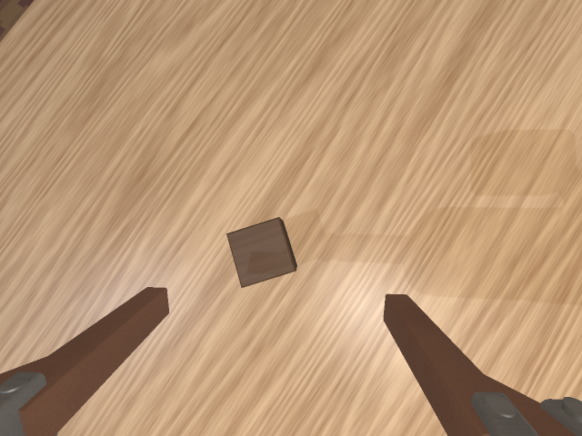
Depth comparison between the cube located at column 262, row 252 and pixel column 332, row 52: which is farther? pixel column 332, row 52
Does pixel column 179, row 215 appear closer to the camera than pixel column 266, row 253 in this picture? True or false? False
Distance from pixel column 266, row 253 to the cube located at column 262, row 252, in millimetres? 3
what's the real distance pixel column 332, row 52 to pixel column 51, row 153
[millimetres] 244
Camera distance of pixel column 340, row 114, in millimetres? 186
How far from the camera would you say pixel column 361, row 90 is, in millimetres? 187
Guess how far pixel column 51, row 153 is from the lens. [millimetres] 196
